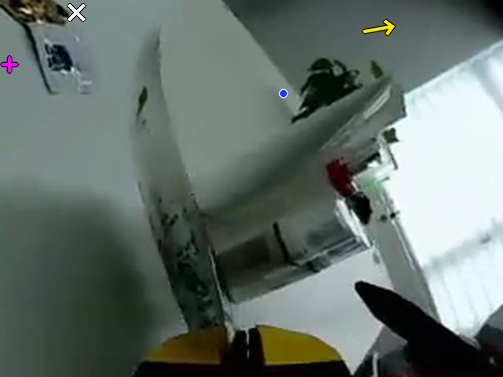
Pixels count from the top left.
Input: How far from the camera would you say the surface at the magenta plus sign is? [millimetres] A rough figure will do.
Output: 174 mm
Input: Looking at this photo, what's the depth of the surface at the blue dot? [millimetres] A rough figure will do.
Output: 1269 mm
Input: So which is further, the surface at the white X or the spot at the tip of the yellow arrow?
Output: the spot at the tip of the yellow arrow
